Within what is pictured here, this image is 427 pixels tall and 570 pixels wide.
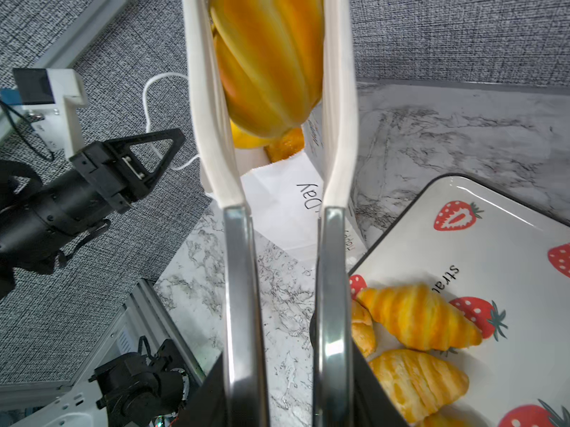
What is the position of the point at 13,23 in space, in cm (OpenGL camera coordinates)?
(-43.8, 28.6, -39.7)

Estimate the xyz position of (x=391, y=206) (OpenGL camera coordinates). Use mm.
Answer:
(194, 12, -426)

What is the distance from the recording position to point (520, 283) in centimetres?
29.8

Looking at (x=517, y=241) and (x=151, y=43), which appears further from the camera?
(x=151, y=43)

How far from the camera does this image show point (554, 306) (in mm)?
275

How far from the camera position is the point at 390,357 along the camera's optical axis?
29.6 centimetres

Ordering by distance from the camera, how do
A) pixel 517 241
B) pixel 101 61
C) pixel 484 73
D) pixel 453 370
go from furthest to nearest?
pixel 101 61 > pixel 484 73 > pixel 517 241 > pixel 453 370

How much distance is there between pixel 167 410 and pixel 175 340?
12.5 cm

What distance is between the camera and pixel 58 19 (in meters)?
0.426

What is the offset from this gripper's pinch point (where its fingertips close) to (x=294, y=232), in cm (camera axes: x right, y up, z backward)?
(0.4, 2.5, -22.6)

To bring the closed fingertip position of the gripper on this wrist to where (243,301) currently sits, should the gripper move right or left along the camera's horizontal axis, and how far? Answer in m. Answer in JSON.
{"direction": "left", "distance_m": 0.020}

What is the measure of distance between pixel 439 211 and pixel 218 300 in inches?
18.01

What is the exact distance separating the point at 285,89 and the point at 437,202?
0.379 meters

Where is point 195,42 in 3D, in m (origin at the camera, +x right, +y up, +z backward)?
(-0.026, 0.046, -0.069)

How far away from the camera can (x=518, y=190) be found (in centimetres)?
34.0

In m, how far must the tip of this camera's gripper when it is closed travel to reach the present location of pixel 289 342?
0.357

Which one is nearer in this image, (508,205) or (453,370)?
(453,370)

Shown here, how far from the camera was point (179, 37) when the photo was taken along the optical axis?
557 millimetres

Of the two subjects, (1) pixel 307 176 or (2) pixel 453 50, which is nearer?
(1) pixel 307 176

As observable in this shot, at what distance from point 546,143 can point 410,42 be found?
1.005 ft

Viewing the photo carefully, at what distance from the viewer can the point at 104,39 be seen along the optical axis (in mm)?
474

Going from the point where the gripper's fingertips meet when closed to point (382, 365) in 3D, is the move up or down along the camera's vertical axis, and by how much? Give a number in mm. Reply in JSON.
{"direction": "down", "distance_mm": 126}

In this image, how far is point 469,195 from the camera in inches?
14.38

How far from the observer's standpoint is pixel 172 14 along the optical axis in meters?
0.534

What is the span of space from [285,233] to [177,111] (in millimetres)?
474

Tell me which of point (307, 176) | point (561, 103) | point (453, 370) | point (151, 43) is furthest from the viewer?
point (151, 43)

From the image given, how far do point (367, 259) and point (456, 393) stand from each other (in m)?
0.183
